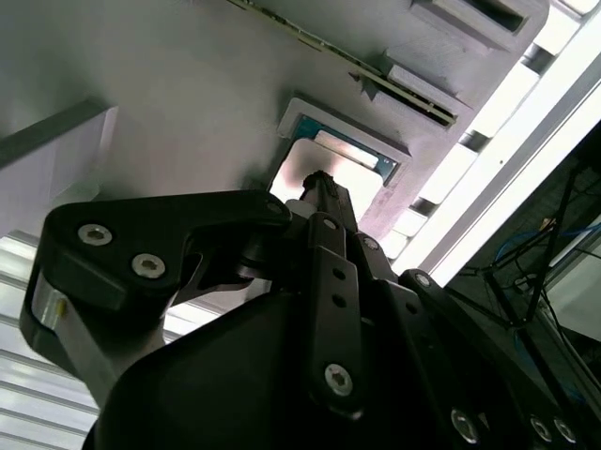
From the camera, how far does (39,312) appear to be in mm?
80

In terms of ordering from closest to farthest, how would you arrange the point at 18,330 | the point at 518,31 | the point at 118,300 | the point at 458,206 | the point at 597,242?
the point at 118,300 → the point at 518,31 → the point at 458,206 → the point at 18,330 → the point at 597,242

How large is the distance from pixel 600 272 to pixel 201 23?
1.33 m

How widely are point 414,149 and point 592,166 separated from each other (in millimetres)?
1145

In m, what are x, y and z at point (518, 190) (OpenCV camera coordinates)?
(0.109, -0.016, 0.184)

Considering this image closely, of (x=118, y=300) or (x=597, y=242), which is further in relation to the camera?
(x=597, y=242)

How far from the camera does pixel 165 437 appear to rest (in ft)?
0.17

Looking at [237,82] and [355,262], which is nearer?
[355,262]

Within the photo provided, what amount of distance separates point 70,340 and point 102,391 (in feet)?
0.05

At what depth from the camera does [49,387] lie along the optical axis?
0.944ft

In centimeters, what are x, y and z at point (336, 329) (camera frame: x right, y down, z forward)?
(0.8, 2.2, 7.7)

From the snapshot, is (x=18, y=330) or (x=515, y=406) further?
(x=18, y=330)

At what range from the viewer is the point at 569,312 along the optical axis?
3.852ft

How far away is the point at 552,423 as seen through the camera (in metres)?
0.08

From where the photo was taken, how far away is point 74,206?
0.262 feet

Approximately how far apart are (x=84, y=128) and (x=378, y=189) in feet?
0.41

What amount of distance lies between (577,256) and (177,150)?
4.055ft

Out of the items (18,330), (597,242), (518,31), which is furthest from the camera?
(597,242)

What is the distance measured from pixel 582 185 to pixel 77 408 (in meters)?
1.29

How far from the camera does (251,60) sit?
151 mm

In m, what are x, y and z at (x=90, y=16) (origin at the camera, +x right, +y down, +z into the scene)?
(-0.082, -0.081, 0.145)

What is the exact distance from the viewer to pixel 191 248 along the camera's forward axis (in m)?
0.10

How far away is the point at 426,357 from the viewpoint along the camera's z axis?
8.0 centimetres
